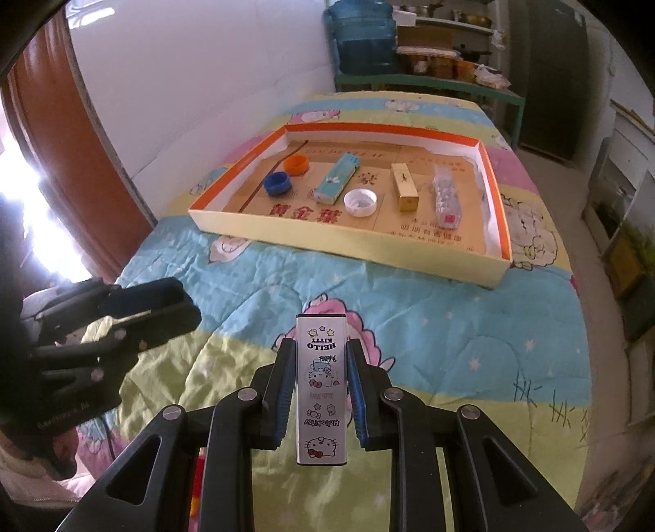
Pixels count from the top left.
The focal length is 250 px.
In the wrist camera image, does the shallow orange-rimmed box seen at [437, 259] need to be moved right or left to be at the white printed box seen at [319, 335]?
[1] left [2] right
1
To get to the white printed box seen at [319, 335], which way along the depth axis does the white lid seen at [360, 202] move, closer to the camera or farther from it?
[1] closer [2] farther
1
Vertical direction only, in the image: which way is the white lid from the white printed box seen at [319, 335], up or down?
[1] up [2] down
1
